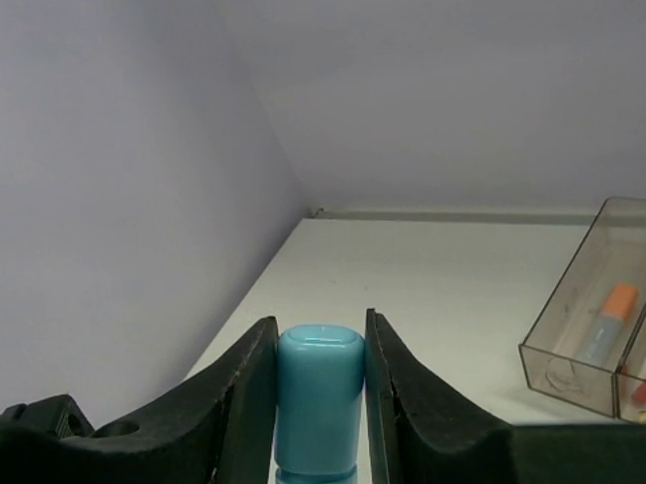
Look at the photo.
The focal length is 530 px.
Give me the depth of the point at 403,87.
Approximately 671 mm.
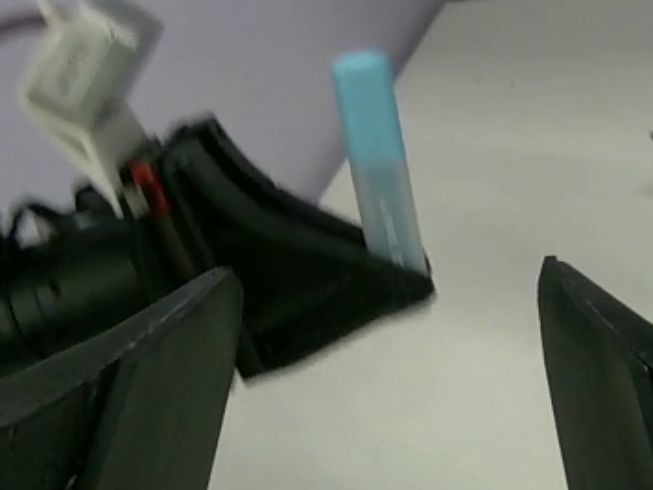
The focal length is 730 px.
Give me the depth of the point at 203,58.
Approximately 759 mm.
